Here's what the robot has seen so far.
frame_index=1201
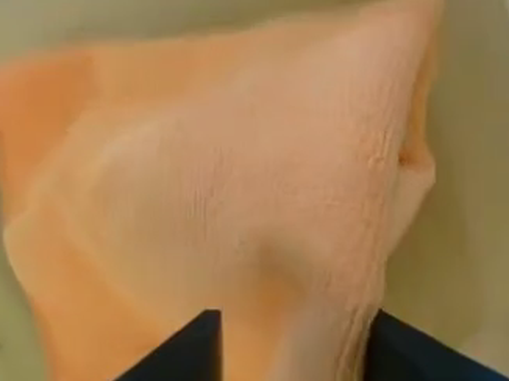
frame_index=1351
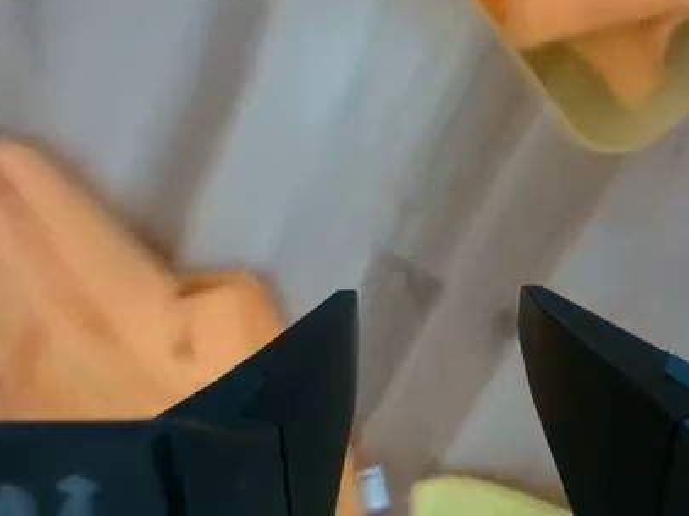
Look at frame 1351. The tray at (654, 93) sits 18.4 cm from the gripper's fingertips.
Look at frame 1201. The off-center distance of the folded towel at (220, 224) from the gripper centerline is 1.5 cm left.
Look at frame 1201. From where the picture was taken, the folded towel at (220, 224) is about 14.3 cm away.
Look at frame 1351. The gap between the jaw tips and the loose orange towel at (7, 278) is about 26.8 cm.
